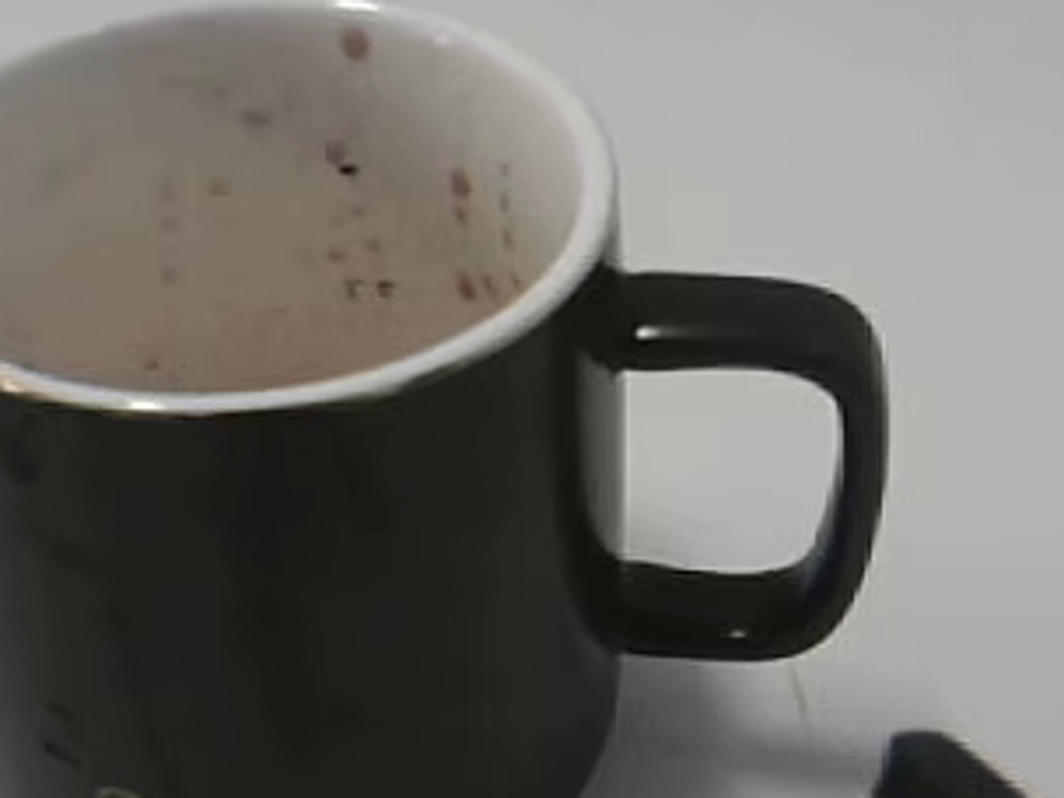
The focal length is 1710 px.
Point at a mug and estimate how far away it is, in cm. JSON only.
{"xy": [246, 523], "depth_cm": 16.2}
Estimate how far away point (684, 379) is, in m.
0.29
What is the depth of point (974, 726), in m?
0.24
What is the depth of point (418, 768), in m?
0.19
